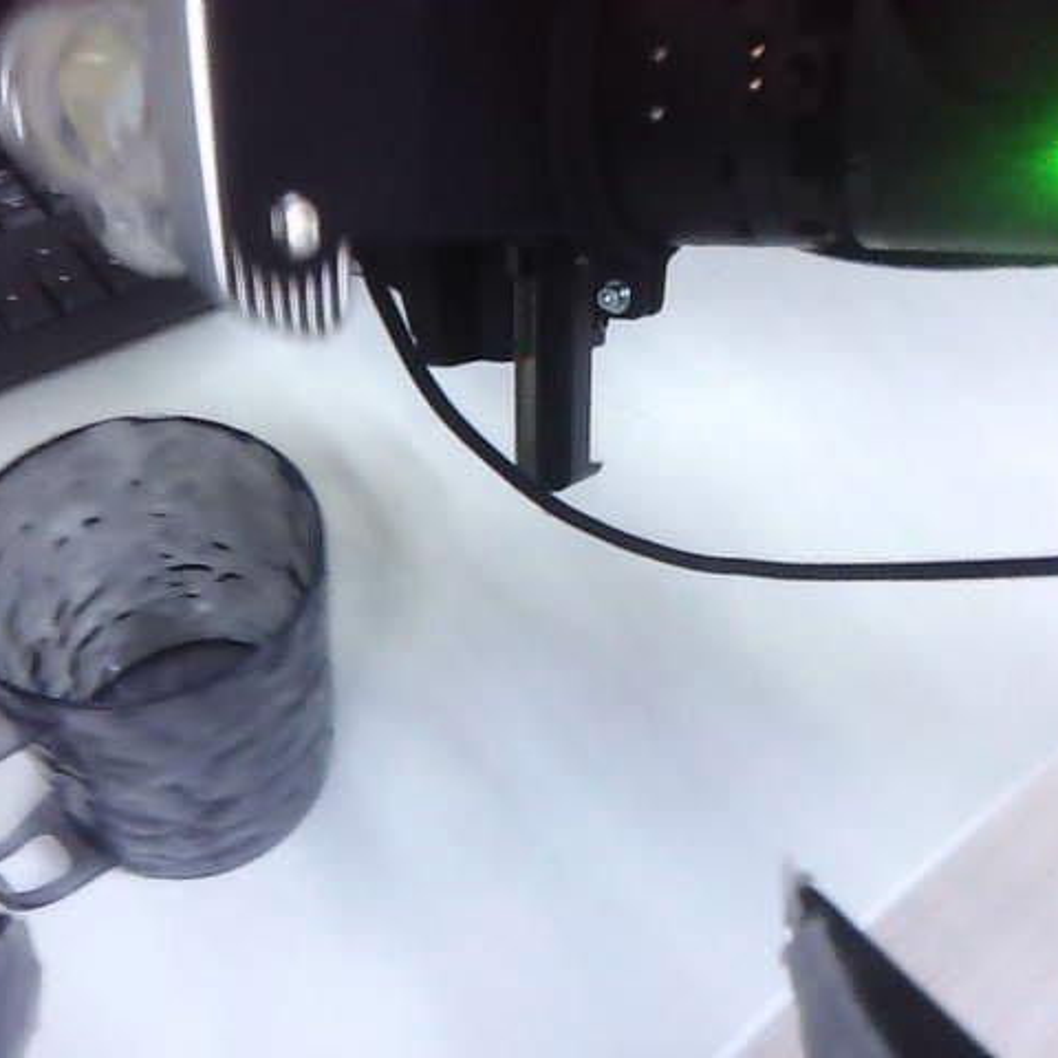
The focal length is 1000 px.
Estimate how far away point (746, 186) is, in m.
0.181
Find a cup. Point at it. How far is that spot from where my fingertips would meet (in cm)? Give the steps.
Where the fingertips would meet: pixel (403, 932), depth ≈ 9.5 cm
Cup: pixel (142, 640), depth ≈ 29.6 cm
Ahead = object depth - fingertip depth = 29.6 - 9.5 = 20.1 cm
Right of the fingertips ≈ -9.7 cm
Down from the fingertips ≈ -0.6 cm
Distance = √(ahead² + right² + down²) = √(20.1² + (-9.7)² + (-0.6)²) = 22.3 cm
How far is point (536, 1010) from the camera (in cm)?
25.2
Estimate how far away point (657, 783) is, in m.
0.293
